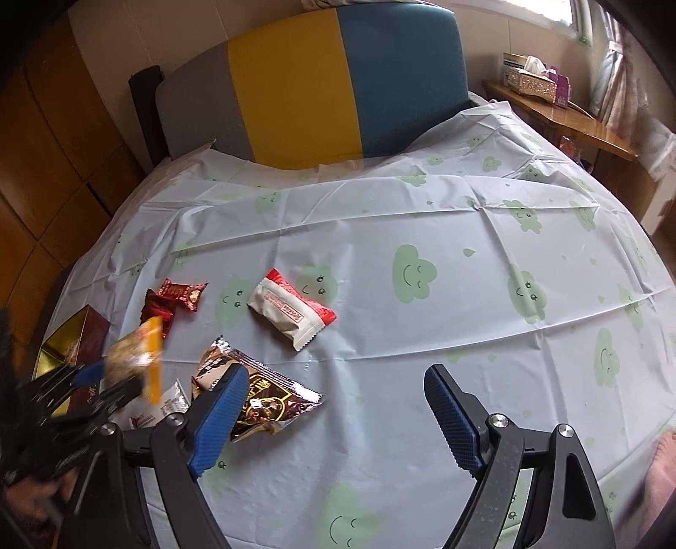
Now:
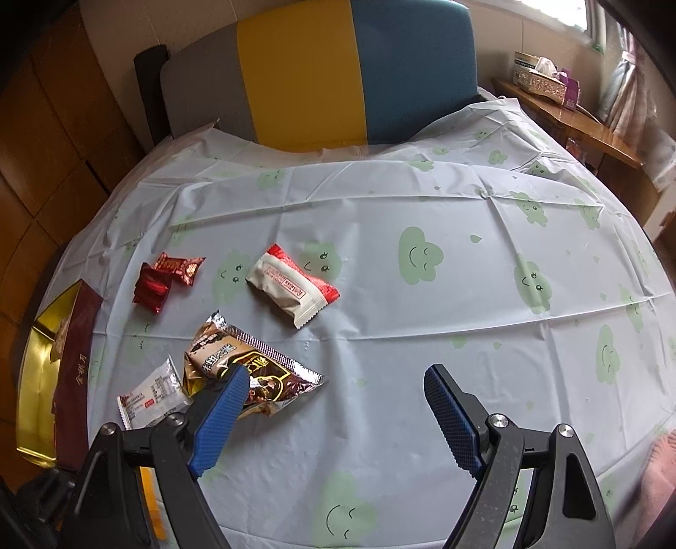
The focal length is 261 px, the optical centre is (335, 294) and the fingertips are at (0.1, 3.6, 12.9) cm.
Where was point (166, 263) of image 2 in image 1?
[170, 289]
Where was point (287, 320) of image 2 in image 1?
[287, 343]
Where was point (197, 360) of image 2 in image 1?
[204, 384]
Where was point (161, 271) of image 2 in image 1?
[166, 298]
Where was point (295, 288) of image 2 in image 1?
[293, 312]
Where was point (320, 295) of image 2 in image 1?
[317, 318]
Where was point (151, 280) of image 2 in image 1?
[156, 307]
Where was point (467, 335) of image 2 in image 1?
[461, 349]
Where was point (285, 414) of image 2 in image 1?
[288, 432]
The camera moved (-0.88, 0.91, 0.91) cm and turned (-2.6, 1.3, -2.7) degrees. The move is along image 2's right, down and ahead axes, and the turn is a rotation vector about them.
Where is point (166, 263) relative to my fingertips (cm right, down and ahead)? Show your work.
Match in image 1: (170, 289)
Lens distortion: too large to triangulate
Depth ≈ 25.9 cm
Right of the camera ≈ -20.0 cm
Down from the camera ≈ -3.7 cm
Offset = (right, down, depth) - fingertips = (-20.0, -3.7, 25.9) - (0.1, 3.6, 12.9) = (-20.1, -7.3, 13.0) cm
Would the fingertips close on that exact spot? no
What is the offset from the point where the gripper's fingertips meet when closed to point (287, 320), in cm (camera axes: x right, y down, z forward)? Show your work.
Match in image 1: (287, 343)
Lens distortion: small
With the camera's turn undone = (287, 343) rotated by (2.6, -1.3, 2.7) degrees = (279, 329)
Disparity in y = 329 - 320 = 9 px, too small to triangulate
Depth ≈ 22.3 cm
Right of the camera = (x - centre x) × depth / focal length = (287 - 335) × 22.3 / 261 = -4.1 cm
Down from the camera = (y - centre y) × depth / focal length = (320 - 294) × 22.3 / 261 = 2.2 cm
Offset = (right, down, depth) - fingertips = (-4.1, 2.2, 22.3) - (0.1, 3.6, 12.9) = (-4.2, -1.4, 9.4) cm
Would the fingertips close on that exact spot? no
